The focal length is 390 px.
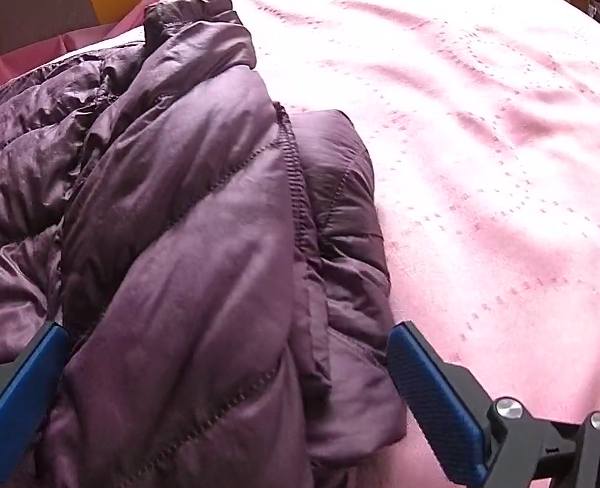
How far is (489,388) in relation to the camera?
0.140 m

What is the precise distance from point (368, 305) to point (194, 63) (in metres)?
0.118

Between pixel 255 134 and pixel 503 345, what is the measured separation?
0.439ft

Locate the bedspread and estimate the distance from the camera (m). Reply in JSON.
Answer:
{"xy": [541, 175], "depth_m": 0.200}

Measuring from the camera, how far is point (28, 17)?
2.109ft

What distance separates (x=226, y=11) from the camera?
0.182m

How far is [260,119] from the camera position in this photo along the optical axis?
0.127m

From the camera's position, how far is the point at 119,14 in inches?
28.76

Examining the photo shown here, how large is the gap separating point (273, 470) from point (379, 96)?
0.802ft

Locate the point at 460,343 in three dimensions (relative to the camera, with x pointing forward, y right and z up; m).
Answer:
(0.154, 0.070, -0.043)

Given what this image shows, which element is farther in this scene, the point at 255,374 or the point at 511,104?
the point at 511,104

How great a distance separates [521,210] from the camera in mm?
188

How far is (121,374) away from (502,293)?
159 millimetres

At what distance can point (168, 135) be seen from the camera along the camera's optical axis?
0.116 m

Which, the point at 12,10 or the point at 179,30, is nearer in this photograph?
the point at 179,30

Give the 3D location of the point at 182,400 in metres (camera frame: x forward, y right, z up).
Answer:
(0.084, -0.026, -0.037)

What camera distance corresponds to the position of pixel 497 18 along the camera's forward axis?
310 mm

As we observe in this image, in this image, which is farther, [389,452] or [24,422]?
[389,452]
